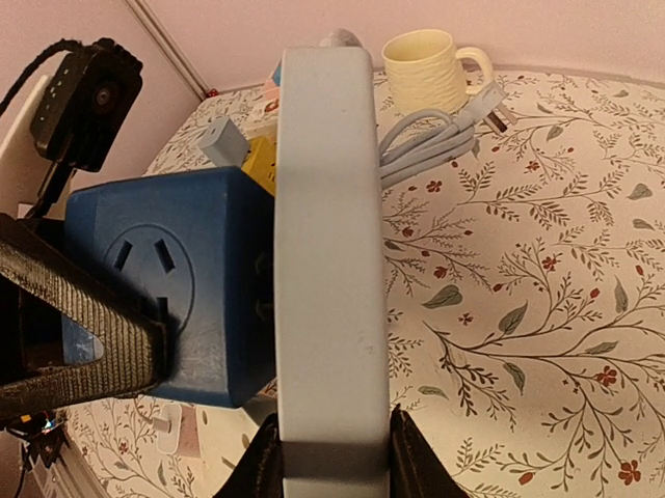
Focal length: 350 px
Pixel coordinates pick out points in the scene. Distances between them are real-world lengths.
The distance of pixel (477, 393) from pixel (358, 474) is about 19.3cm.
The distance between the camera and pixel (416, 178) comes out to 36.7cm.
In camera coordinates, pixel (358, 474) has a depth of 7.4cm.
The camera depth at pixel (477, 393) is 23.1cm.
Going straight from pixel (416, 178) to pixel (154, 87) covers 68.1cm.
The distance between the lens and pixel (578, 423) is 18.6cm.
